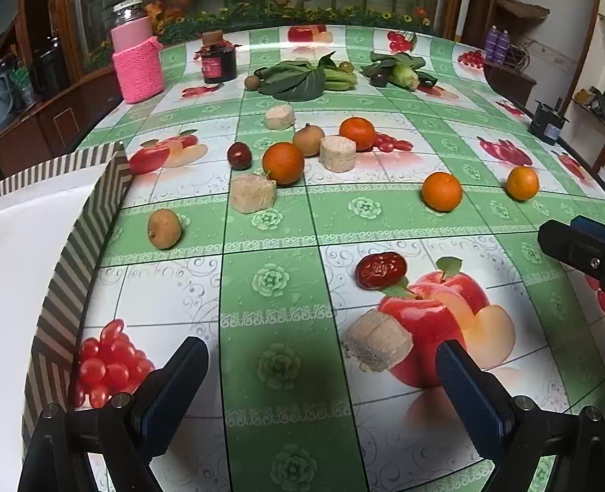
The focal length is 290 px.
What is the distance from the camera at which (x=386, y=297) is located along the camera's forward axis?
0.488 ft

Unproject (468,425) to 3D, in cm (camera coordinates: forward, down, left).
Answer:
(6.8, 5.8, -5.4)

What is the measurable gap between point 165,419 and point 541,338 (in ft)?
0.667

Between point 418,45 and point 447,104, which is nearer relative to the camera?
point 447,104

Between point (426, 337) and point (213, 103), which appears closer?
point (426, 337)

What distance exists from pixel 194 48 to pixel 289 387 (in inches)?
25.06

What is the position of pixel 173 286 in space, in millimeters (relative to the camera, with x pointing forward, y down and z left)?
(155, 22, 76)

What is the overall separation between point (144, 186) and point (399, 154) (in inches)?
9.17

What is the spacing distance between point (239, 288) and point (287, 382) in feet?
0.191

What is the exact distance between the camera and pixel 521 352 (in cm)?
12.3

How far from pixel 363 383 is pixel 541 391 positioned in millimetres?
113

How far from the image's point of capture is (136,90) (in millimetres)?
362

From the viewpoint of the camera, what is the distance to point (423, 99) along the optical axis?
0.367 m

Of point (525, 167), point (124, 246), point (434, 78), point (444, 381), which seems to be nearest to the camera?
point (444, 381)

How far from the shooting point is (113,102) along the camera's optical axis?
1.304ft

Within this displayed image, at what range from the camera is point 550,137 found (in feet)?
1.072

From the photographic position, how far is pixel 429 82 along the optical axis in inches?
15.90

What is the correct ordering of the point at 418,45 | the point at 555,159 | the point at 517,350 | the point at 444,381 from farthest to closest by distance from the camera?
the point at 418,45 → the point at 555,159 → the point at 517,350 → the point at 444,381

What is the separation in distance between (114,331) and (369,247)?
0.163m

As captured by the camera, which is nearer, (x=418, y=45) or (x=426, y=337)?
(x=426, y=337)

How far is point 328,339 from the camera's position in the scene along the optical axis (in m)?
0.134

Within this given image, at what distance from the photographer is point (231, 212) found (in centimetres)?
19.7

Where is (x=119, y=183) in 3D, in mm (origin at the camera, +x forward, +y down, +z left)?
(198, -53, 151)
